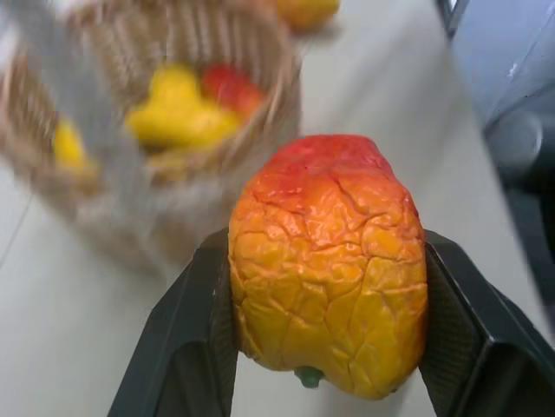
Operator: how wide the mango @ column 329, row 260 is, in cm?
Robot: approx. 4.0 cm
